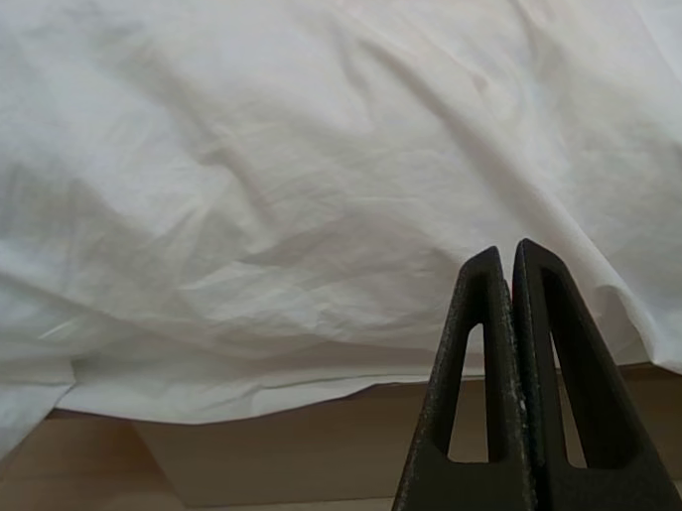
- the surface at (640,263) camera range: 42.7 cm
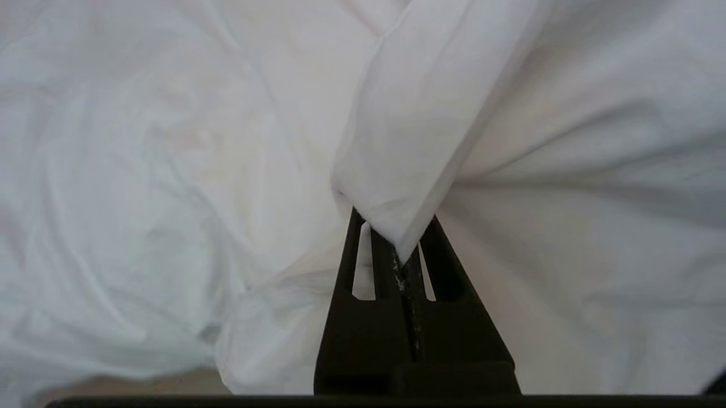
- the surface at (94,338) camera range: 46.8 cm
